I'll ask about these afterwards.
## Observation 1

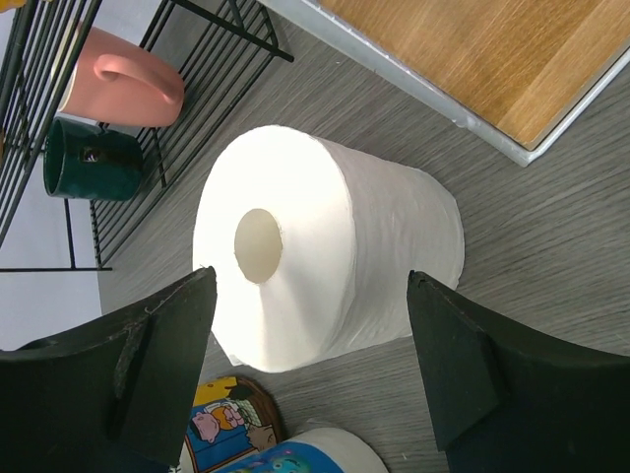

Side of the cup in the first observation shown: left.
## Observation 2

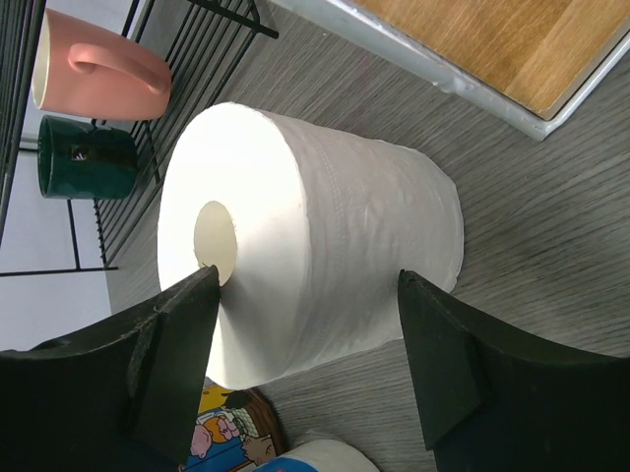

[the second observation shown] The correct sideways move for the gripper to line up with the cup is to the left.
